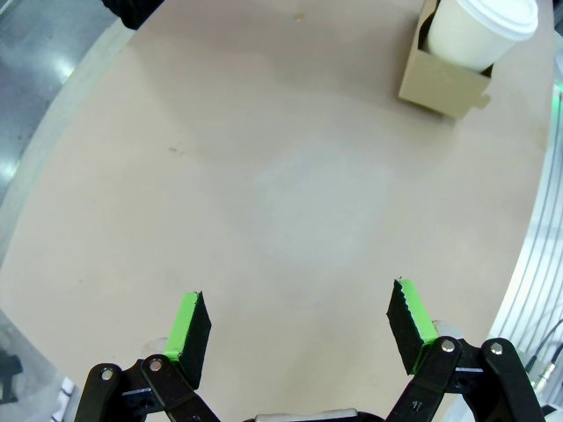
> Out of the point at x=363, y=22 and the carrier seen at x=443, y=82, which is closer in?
carrier seen at x=443, y=82
